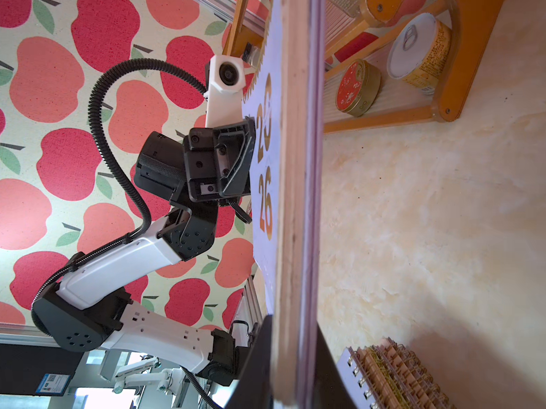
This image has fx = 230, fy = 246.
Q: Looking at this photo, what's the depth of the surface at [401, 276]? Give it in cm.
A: Close to 28.6 cm.
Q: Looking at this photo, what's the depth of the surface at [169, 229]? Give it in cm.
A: Close to 30.4 cm.
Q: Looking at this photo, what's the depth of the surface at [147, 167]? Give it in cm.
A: Close to 26.4 cm.
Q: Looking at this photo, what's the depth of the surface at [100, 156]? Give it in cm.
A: Close to 67.3 cm.
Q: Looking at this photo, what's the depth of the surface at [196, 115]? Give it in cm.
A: Close to 70.9 cm.
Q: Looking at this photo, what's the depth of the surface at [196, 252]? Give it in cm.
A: Close to 30.9 cm.
